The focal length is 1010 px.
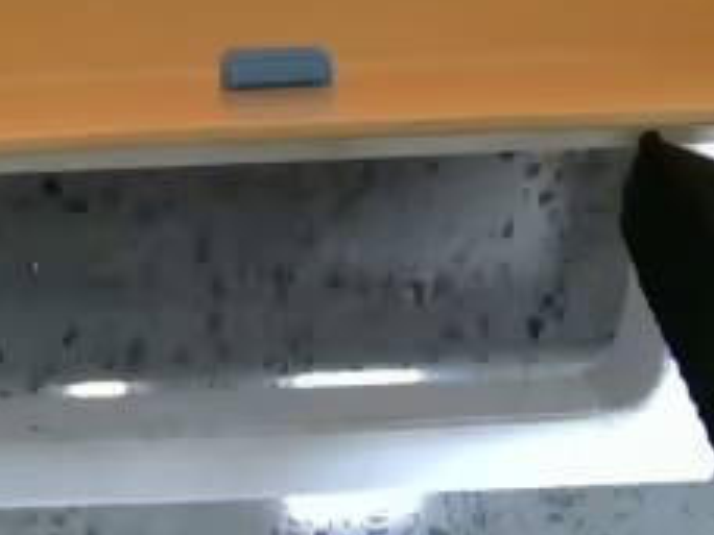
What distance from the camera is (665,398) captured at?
170 mm

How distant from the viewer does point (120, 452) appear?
158mm

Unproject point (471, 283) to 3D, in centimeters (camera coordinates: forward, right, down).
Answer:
(18.1, 1.9, 0.2)

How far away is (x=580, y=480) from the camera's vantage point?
17.1cm

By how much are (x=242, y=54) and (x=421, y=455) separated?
69 millimetres

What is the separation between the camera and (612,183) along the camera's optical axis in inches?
7.12

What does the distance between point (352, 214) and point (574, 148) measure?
3.9cm

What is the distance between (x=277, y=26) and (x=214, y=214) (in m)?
0.03

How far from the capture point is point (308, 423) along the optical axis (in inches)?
6.53

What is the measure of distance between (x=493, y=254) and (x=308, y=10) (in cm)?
5.2

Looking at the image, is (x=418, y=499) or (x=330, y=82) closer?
(x=330, y=82)

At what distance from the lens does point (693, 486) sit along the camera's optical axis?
7.77 inches

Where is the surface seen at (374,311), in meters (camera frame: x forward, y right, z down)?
(0.179, 0.002, 0.007)

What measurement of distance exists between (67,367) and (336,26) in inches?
2.91

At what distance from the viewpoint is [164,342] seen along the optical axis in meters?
0.17

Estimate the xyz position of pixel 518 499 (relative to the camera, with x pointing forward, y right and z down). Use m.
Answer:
(0.192, 0.028, 0.041)

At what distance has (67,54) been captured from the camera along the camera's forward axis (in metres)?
0.16

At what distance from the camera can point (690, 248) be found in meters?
0.11

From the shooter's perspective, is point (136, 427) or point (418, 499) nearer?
point (136, 427)
